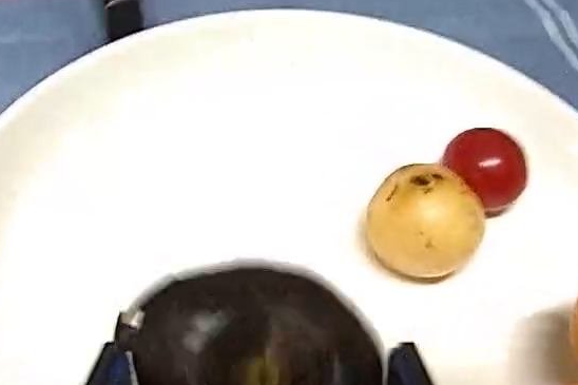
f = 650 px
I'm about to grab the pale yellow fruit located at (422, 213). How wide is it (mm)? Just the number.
36
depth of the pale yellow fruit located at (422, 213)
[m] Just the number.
0.190
